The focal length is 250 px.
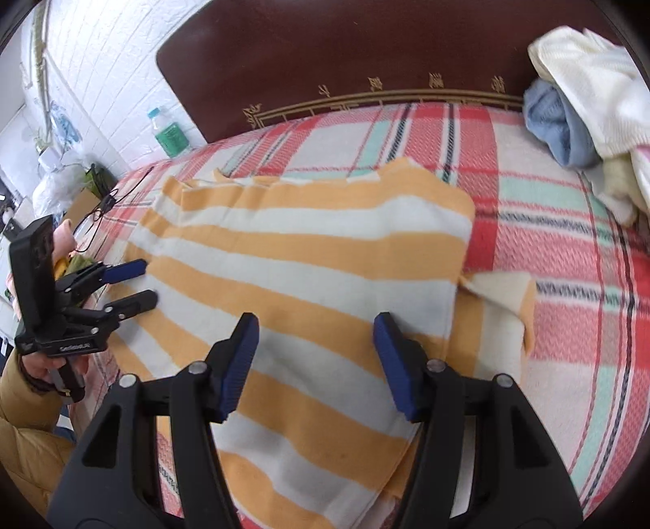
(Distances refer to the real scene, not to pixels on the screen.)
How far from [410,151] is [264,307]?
16.6 centimetres

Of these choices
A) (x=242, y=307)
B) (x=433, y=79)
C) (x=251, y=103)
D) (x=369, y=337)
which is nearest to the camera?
(x=369, y=337)

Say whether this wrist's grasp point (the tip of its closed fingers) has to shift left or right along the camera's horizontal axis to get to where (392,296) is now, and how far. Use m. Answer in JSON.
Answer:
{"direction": "right", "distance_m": 0.035}

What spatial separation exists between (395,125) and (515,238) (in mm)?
159

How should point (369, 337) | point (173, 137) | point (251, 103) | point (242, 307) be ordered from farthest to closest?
1. point (173, 137)
2. point (251, 103)
3. point (242, 307)
4. point (369, 337)

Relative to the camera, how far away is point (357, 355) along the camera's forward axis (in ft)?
0.35

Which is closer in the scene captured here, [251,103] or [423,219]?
[423,219]

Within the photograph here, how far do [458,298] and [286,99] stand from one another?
34.7cm

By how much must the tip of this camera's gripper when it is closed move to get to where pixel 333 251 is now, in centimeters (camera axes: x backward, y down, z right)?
(-2.1, -3.9, 0.9)

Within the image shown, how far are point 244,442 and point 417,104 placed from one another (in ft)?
1.08

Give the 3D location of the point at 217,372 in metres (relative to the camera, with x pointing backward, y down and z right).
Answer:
(-0.073, 0.039, -0.033)

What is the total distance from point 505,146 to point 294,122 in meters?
0.27

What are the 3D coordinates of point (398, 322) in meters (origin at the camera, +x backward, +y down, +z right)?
(-0.106, 0.030, 0.037)

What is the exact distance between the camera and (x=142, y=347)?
15.8 centimetres

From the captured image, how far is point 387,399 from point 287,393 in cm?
4.7

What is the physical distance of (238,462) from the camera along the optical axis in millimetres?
89

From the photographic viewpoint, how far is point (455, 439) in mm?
42

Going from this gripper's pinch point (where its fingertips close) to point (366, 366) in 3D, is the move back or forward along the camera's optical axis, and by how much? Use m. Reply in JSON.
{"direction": "back", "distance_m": 0.027}

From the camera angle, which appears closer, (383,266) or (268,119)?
(383,266)

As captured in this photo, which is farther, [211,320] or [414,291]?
[211,320]

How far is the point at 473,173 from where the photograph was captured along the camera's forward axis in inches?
5.79

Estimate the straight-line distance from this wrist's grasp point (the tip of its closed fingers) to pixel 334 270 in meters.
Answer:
0.03

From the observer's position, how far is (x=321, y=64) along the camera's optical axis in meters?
0.25

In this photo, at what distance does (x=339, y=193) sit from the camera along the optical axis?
7.08 inches

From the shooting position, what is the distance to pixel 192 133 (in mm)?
486

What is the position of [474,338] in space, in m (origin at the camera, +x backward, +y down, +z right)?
(-0.087, 0.035, 0.068)

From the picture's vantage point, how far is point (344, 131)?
242mm
